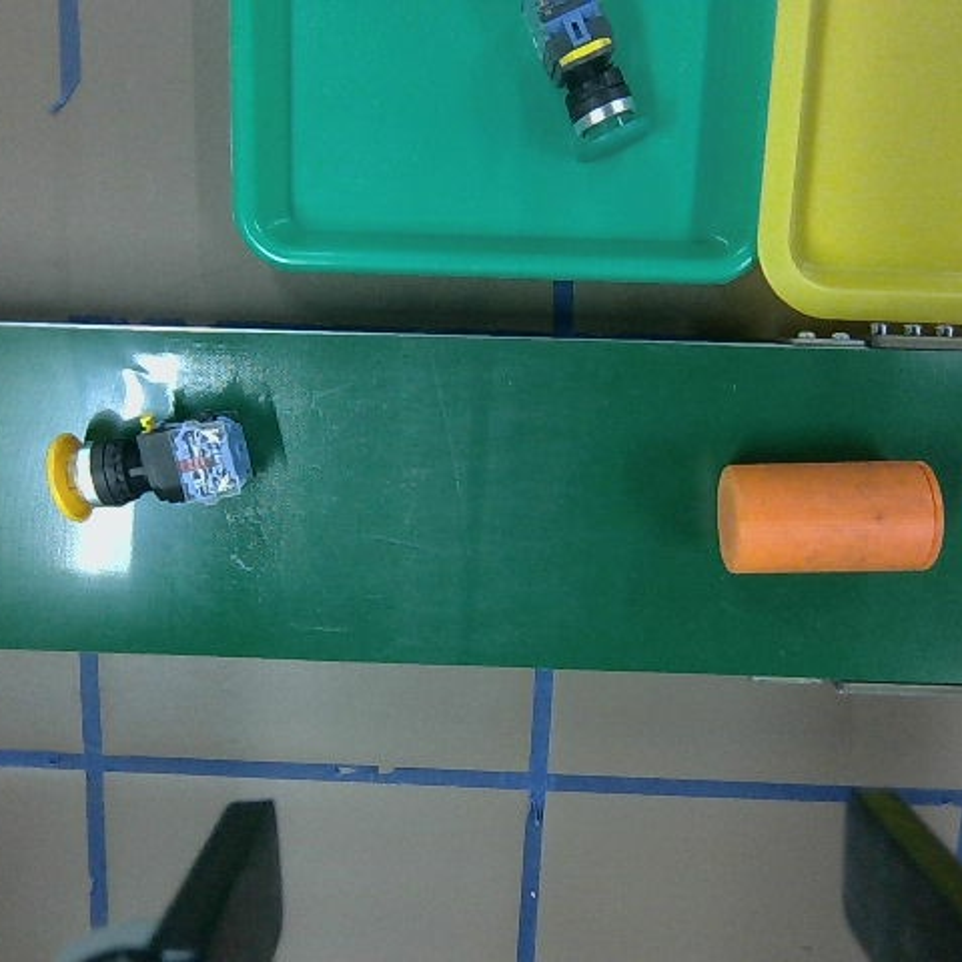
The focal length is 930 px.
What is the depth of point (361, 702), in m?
0.505
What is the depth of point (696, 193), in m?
0.455
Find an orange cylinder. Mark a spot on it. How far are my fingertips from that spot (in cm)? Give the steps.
Where the fingertips would meet: at (555, 816), depth ~ 16.0 cm
Orange cylinder: at (854, 516), depth ~ 38.4 cm
Forward = object depth - fingertip depth = 38.4 - 16.0 = 22.4 cm
Right of the fingertips ~ 13.9 cm
Down from the fingertips ~ -4.3 cm
Straight-line distance = sqrt(forward**2 + right**2 + down**2) = sqrt(22.4**2 + 13.9**2 + (-4.3)**2) = 26.7 cm
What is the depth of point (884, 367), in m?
0.402
